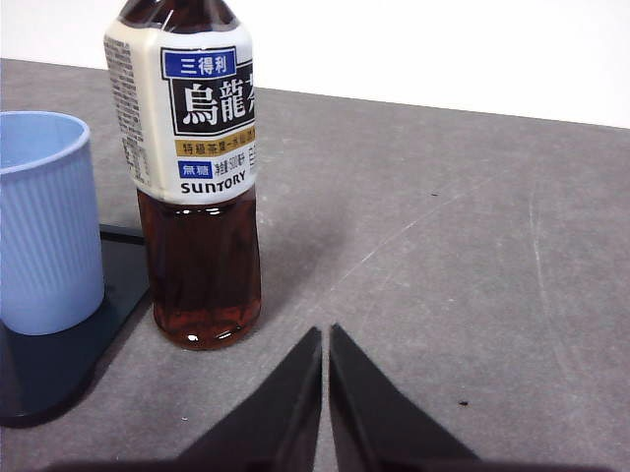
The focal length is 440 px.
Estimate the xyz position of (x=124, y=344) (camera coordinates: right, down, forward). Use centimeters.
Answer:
(-11.4, 6.4, 25.7)

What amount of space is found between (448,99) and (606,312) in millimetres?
428

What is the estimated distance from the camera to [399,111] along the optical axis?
2.118 ft

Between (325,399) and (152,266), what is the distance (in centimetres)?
11.7

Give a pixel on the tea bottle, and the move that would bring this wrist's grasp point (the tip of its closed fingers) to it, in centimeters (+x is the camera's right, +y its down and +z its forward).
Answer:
(194, 167), offset (-5.7, -5.9, 7.1)

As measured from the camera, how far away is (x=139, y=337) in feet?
0.859

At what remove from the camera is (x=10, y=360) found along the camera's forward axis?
0.771ft

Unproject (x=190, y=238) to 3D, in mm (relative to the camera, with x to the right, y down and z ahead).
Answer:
(-64, 2, 215)

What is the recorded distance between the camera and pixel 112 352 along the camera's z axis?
25.1cm

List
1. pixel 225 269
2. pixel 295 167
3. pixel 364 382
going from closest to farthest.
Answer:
pixel 364 382 → pixel 225 269 → pixel 295 167

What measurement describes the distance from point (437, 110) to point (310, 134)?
0.745 feet

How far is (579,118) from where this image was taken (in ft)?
2.148

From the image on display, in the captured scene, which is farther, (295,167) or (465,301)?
(295,167)

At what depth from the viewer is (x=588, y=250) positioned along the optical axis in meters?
0.379

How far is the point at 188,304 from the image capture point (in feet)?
0.785

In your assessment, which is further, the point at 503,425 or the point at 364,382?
the point at 503,425

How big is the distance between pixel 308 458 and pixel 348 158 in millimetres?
420

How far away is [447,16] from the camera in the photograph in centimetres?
59.6
